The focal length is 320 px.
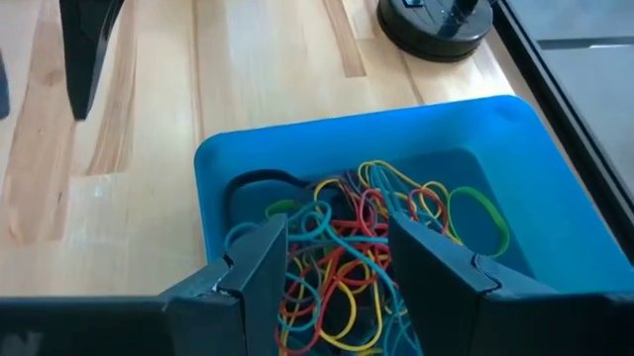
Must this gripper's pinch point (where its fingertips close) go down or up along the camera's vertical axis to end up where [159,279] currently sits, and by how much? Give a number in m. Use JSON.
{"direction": "down", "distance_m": 0.053}

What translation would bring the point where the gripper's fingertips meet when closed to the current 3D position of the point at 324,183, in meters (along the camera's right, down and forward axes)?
(-0.003, -0.014, 0.126)

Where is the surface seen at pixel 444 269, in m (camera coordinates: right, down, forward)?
(0.029, 0.021, 0.072)

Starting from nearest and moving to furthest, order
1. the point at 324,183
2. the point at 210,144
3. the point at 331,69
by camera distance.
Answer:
the point at 210,144, the point at 324,183, the point at 331,69

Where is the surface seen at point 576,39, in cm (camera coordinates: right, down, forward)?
(154.3, -81.7, 187.4)

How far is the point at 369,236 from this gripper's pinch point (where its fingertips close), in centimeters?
10.3

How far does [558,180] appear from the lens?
238 mm

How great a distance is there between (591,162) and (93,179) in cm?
44.3

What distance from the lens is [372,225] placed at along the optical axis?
0.214m

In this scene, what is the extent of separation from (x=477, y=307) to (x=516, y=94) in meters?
0.367

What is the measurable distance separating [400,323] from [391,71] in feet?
0.806

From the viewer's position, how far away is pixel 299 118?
0.298 meters

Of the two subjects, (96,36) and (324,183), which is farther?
(324,183)

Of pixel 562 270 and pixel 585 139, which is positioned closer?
pixel 562 270

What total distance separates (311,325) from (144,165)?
7.04 inches

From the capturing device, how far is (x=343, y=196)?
24.0 centimetres

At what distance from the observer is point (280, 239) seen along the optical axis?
8.7 cm

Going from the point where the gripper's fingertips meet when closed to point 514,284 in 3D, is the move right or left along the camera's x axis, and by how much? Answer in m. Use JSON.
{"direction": "right", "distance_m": 0.029}

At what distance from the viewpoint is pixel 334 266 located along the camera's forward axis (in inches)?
8.28

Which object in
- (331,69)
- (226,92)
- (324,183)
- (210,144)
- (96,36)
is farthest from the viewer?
(331,69)

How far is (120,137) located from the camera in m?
0.264

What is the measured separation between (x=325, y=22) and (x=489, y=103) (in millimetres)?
199

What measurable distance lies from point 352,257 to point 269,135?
98mm

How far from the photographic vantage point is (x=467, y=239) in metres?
0.268

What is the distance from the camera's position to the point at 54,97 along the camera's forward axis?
0.271 m

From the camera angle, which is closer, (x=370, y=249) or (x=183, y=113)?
(x=370, y=249)

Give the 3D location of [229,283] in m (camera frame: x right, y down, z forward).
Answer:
(-0.016, 0.020, 0.062)
